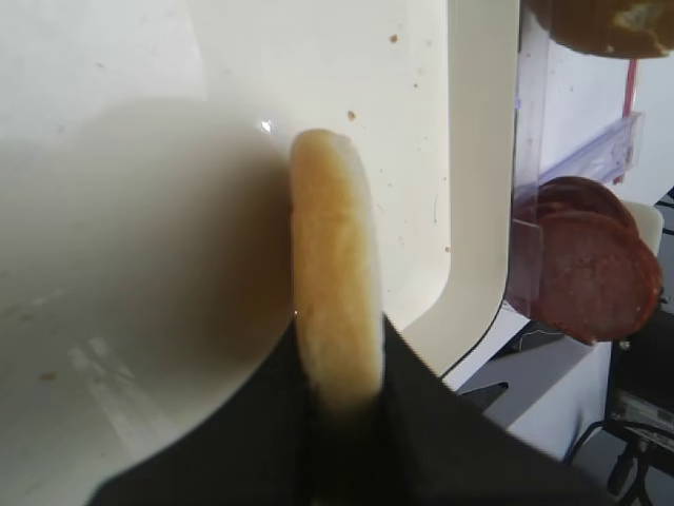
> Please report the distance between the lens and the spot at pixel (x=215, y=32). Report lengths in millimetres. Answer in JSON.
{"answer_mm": 129}
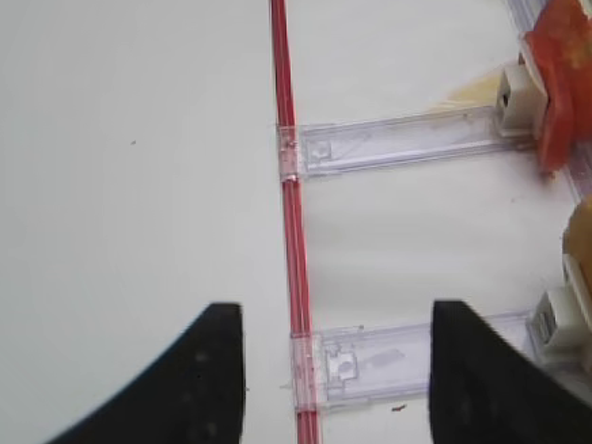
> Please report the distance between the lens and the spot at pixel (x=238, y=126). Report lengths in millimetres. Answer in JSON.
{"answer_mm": 428}
